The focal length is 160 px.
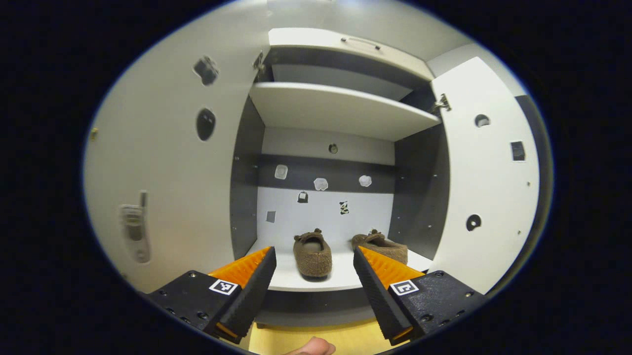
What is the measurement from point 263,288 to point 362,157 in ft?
1.626

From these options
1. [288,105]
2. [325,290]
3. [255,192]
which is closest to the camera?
[325,290]

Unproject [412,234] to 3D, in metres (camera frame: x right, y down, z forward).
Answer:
(0.292, 0.186, 0.386)

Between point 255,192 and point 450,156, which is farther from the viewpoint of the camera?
point 255,192

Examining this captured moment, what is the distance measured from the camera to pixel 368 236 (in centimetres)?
35.9

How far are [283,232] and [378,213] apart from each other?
33.5 cm

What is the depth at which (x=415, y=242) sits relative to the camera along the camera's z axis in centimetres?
36.1

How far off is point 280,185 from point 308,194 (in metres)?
0.091

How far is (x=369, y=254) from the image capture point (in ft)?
0.398

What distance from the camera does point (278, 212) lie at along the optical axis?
18.79 inches

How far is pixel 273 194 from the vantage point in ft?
1.553

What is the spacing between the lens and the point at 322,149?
490mm

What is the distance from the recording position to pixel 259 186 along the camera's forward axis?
467 millimetres

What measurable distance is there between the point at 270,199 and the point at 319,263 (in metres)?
0.285

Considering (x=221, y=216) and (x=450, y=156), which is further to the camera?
(x=450, y=156)

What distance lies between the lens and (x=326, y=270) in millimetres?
252

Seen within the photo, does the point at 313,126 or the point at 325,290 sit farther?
the point at 313,126

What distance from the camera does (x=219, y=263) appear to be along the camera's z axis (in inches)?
6.32

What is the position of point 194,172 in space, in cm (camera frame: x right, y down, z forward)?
(-11.9, -0.9, 12.1)

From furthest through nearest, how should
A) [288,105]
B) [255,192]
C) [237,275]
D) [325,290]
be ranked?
1. [255,192]
2. [288,105]
3. [325,290]
4. [237,275]

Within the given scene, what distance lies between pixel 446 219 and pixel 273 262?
364mm

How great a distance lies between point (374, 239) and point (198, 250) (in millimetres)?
365

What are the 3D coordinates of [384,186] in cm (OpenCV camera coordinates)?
(24.0, 2.2, 51.6)
